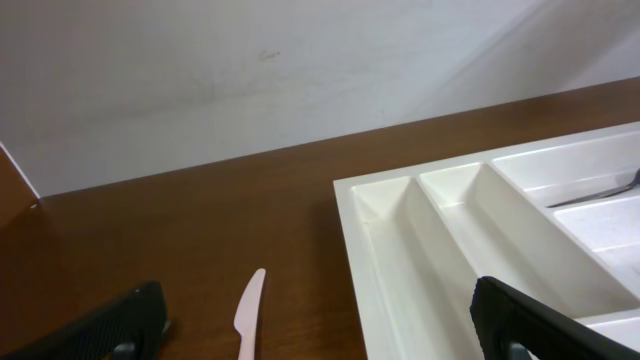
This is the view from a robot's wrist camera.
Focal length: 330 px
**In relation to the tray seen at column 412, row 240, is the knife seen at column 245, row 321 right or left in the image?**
Left.

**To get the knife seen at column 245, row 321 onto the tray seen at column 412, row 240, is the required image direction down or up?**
Up.

